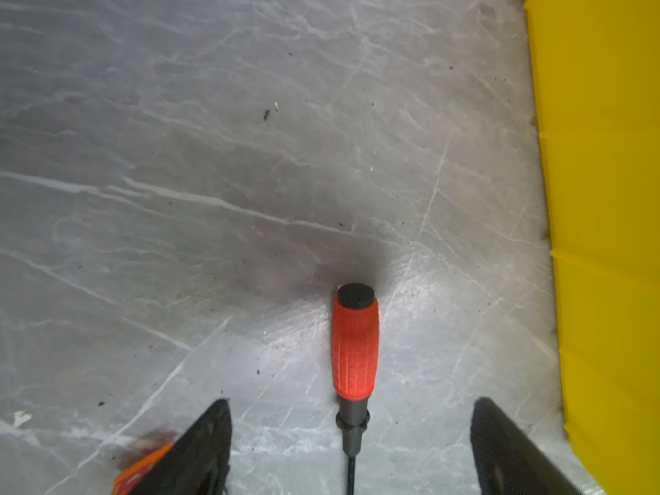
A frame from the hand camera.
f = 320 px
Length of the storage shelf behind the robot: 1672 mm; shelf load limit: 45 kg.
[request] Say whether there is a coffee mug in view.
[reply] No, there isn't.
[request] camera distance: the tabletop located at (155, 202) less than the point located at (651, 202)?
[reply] no
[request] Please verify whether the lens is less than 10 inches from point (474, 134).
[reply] yes
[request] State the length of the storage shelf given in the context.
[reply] 1672 mm
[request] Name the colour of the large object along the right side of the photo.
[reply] The large object on the right is yellow.
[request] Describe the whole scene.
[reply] A screwdriver with a red and black handle lies on a grey, marble-patterned surface. A large yellow object runs along the right side, and an orange-red item is partly visible at the lower left. Two dark gripper fingers reach in from the bottom edge.
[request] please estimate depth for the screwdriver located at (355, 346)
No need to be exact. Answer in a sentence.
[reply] Its depth is about 5 inches.
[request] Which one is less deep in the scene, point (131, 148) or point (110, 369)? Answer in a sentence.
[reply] Point (131, 148) is the nearer one.
